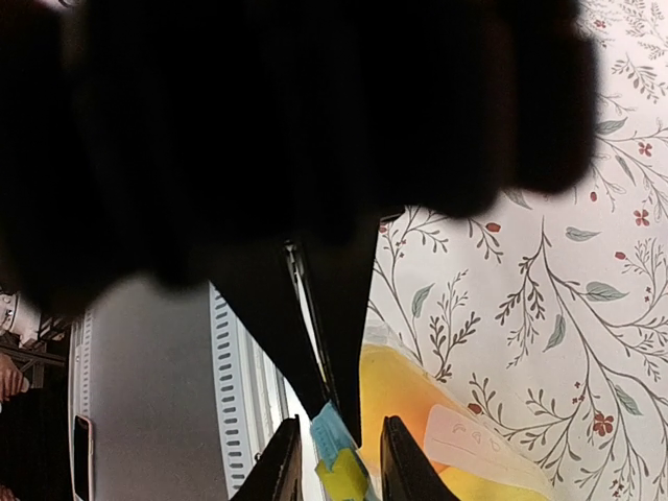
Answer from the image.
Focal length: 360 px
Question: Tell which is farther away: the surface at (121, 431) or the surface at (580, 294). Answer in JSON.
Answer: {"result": "surface at (121, 431)"}

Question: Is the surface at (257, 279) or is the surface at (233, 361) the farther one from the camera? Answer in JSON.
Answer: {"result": "surface at (233, 361)"}

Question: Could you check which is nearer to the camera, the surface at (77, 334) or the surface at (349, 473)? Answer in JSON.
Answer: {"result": "surface at (349, 473)"}

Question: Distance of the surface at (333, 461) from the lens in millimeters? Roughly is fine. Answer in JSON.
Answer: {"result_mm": 83}

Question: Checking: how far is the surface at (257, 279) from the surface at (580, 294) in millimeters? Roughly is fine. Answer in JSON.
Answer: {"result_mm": 222}

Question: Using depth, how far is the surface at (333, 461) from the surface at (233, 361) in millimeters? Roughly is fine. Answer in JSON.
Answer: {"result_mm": 271}

